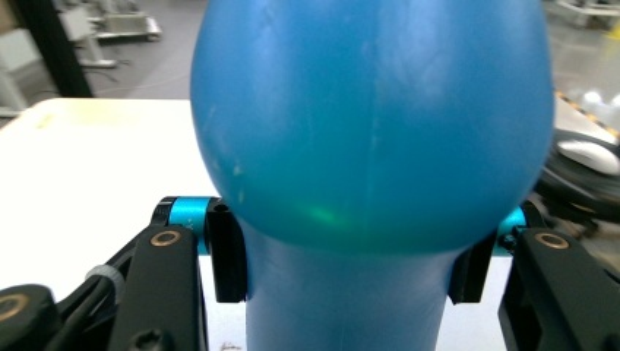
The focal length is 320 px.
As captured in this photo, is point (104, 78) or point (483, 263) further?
point (104, 78)

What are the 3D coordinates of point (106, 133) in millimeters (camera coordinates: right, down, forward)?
(-261, -53, 403)

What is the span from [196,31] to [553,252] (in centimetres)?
342.6

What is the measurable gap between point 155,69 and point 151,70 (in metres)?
0.04

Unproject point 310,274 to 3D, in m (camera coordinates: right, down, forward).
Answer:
(0.000, 0.019, 0.061)

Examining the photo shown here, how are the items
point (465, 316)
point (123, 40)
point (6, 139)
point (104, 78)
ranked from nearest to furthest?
point (465, 316), point (6, 139), point (104, 78), point (123, 40)

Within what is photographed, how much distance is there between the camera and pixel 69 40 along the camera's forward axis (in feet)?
3.38

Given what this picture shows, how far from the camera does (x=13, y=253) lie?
0.26 metres

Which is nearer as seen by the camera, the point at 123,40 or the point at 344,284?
the point at 344,284

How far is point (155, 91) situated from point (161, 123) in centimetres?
174.9

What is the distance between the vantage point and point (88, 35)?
213.9cm

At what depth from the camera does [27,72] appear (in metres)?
2.00

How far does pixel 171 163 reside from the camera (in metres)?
0.36

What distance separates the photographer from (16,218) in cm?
28.5

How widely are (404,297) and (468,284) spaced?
3.0 centimetres

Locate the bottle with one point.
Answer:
(370, 125)

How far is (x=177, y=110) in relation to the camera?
19.40 inches

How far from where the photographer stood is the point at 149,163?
1.186 feet
